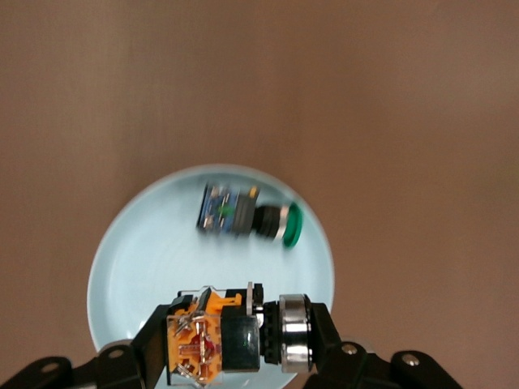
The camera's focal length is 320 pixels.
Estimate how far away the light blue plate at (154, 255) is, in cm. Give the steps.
Physical size ~ 17.4 cm
Edge pixels: (91, 268), (321, 227)
Size in the image = sqrt((321 - 91)**2 + (268 - 227)**2) = 234 px
Distance = focal length * physical size / size in the image = 320 * 17.4 / 234 = 23.8 cm
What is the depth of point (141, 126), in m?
0.245
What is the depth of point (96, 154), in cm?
23.5
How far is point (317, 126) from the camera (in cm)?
28.6
